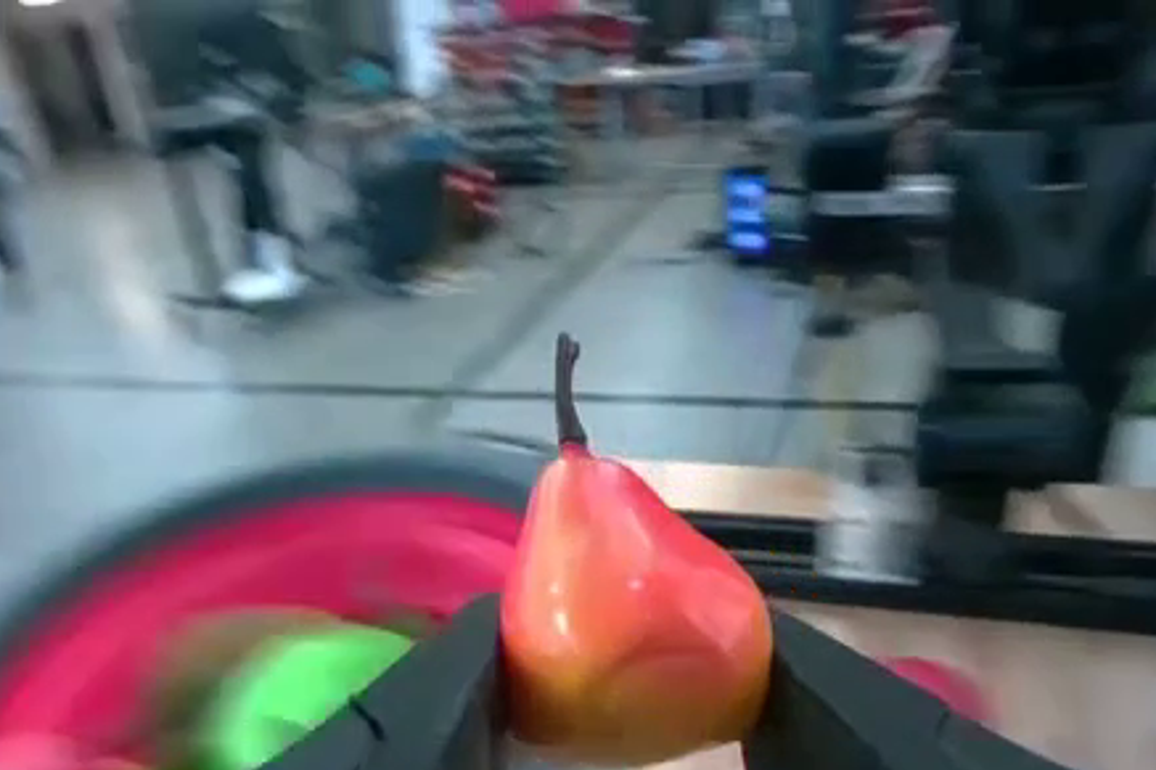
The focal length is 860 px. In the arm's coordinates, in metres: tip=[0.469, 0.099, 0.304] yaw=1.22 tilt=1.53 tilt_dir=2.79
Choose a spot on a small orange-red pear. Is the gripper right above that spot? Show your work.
Small orange-red pear: at (630, 615)
Spot straight below the gripper: (623, 633)
Gap right in the image ≈ 0.000 m
Gap up in the image ≈ -0.020 m, ignoring height (the point only appears above the landing spot because of the viewpoint)
Image right, in the arm's axes = (cos(yaw), sin(yaw)) = (cos(1.22), sin(1.22)) = (0.344, 0.939)
Image up, in the arm's axes = (-sin(yaw), cos(yaw)) = (-0.939, 0.344)
Move = gap right · image right + gap up · image up = 0.000 · (0.344, 0.939) + (-0.020) · (-0.939, 0.344) = (0.019, -0.007) m
Target = tip + move = (0.469, 0.099) + (0.019, -0.007) = (0.488, 0.092) m
Length of the move = √(0.019² + (-0.007)²) = 0.02025 m
Lined up (within 0.02 m)? 0.02025 ≥ 0.02, so no
